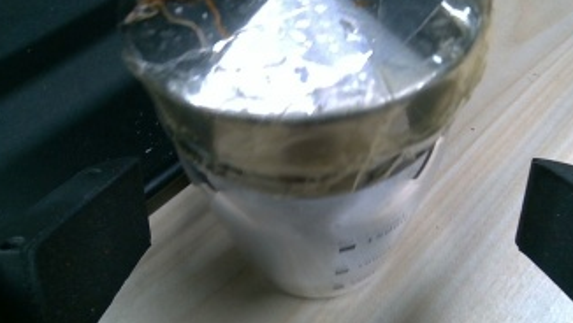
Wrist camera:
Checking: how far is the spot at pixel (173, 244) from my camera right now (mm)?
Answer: 199 millimeters
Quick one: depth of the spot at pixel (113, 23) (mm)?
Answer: 258 millimeters
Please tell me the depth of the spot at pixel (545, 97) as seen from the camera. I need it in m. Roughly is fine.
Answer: 0.22 meters
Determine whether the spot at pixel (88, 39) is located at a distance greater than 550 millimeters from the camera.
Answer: No
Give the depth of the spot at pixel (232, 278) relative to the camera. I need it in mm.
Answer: 188 millimeters
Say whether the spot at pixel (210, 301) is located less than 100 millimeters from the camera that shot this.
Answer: No
